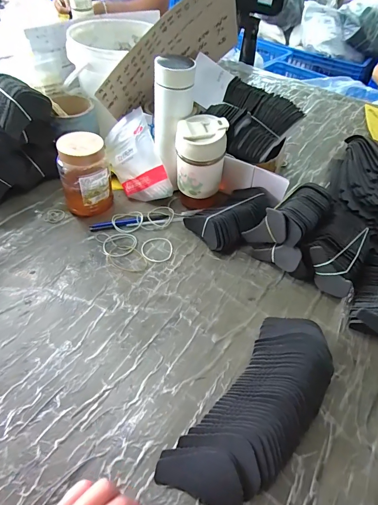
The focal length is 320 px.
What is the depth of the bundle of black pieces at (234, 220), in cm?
56.7
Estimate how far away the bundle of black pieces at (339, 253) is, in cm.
51.2
